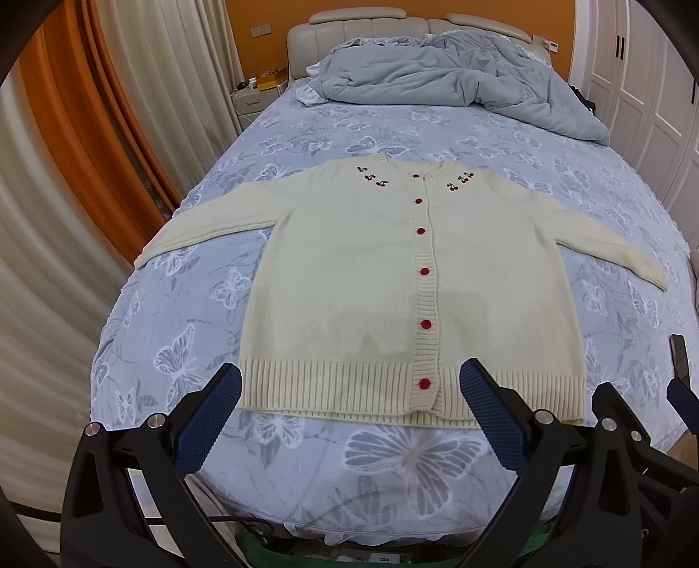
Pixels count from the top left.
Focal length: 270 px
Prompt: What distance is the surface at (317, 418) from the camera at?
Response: 278 mm

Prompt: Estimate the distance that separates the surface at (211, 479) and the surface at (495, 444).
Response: 325 mm

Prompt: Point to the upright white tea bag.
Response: I don't see the upright white tea bag anywhere in the frame.

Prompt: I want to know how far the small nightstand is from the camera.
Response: 1487 mm

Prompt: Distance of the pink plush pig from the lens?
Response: I can't find the pink plush pig in this picture.

